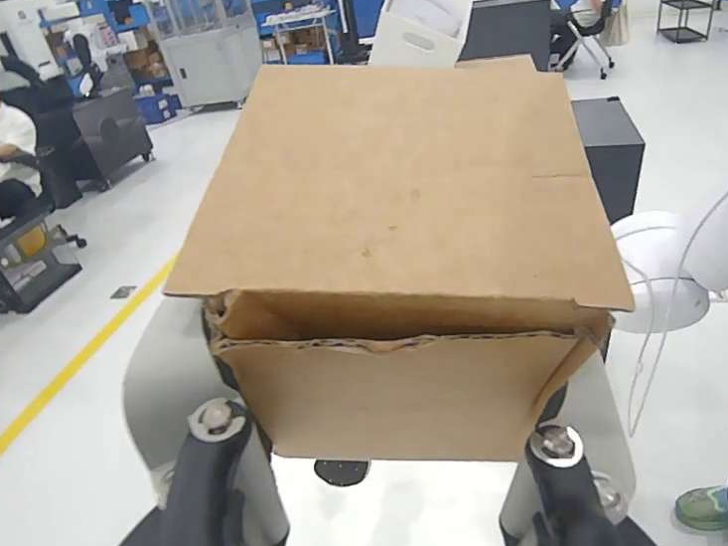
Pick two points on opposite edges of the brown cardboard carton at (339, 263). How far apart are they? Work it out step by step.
True span: about 8.1 cm
Opposite edges: (173, 269), (618, 255)
Span in the image = sqrt((618 - 173)^2 + (269 - 255)^2) = 445 px
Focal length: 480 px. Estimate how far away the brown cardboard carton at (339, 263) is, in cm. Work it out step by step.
Distance from the camera = focal length * true span / span in the image = 480 * 8.1 / 445 = 8.7 cm
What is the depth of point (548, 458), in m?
0.085
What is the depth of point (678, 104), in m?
3.764
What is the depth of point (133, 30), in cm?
668.5
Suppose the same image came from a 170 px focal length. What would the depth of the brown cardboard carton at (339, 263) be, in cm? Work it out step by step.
Distance from the camera = focal length * true span / span in the image = 170 * 8.1 / 445 = 3.1 cm
